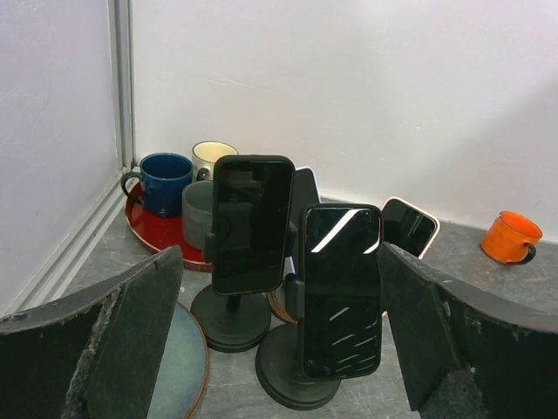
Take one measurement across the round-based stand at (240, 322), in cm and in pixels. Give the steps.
Actual span ≈ 10.4 cm
Edge pixels: (192, 312), (269, 329)
Span in the image = √((269 − 192)² + (329 − 312)²) = 79 px
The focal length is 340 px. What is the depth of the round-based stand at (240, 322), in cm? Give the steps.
Distance = focal length × actual span ÷ span in the image = 340 × 10.4 ÷ 79 = 44.8 cm
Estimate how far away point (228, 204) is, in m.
0.31
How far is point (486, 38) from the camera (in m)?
0.63
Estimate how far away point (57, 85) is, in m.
0.48
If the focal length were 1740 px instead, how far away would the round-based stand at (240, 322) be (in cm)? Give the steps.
Distance = focal length × actual span ÷ span in the image = 1740 × 10.4 ÷ 79 = 229.1 cm
